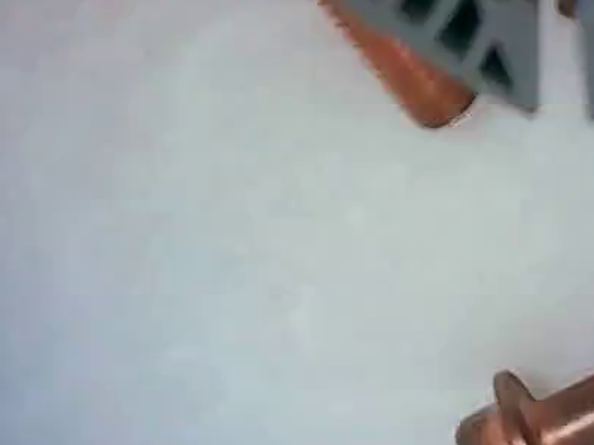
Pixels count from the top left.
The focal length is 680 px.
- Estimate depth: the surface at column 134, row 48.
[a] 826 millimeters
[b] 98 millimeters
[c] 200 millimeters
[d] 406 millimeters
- c
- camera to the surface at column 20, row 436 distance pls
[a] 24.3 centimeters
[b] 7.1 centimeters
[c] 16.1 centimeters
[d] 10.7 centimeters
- c
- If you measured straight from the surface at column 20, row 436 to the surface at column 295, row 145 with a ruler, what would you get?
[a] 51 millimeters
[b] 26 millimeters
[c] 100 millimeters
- c
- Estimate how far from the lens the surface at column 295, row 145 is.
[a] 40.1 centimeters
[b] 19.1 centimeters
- b
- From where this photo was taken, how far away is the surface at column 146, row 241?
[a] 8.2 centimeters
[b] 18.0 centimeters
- b
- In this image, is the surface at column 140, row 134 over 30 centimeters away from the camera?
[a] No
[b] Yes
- a
